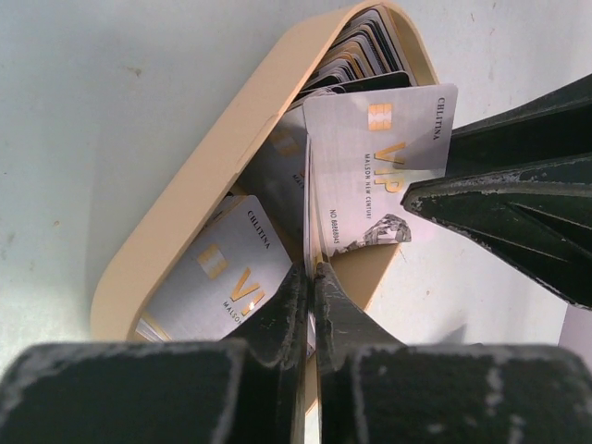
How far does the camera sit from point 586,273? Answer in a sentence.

The estimated depth of point 586,273 from the camera is 5.6 in.

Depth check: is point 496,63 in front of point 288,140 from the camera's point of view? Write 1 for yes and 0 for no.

0

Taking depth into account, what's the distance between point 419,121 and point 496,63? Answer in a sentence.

Taking depth into account, point 419,121 and point 496,63 are 9.9 in apart.

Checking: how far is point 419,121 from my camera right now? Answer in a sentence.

In this image, the depth of point 419,121 is roughly 5.2 in.

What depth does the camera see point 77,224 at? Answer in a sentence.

The distance from the camera to point 77,224 is 5.5 in.

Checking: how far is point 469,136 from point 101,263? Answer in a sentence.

The Euclidean distance from point 469,136 to point 101,263 measures 5.7 in.

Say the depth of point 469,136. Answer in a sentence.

The scene depth at point 469,136 is 5.7 in.

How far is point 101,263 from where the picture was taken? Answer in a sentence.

Measured from the camera, point 101,263 is 5.8 in away.

